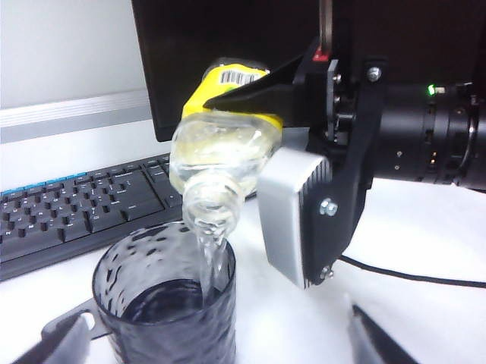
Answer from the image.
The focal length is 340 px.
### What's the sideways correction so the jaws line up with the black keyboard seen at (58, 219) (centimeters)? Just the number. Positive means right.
-18.2

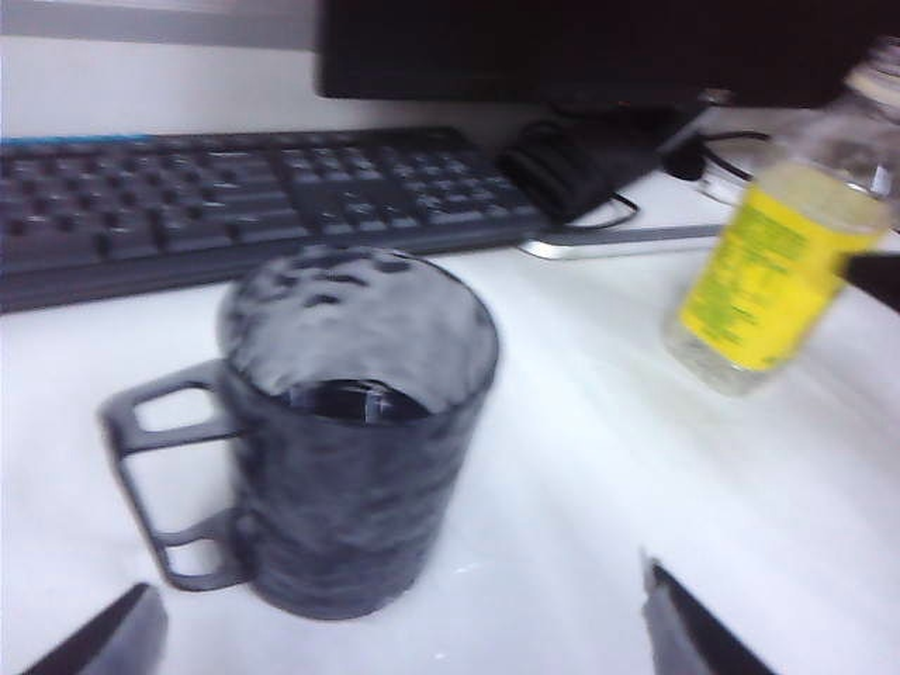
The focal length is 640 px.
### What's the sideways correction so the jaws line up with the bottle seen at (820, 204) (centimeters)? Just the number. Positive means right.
15.9

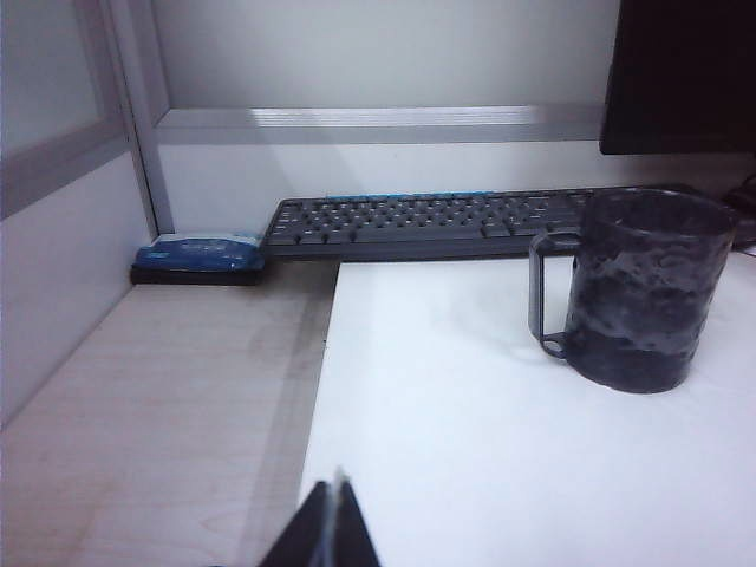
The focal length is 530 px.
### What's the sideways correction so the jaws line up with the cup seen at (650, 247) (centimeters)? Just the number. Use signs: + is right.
13.8

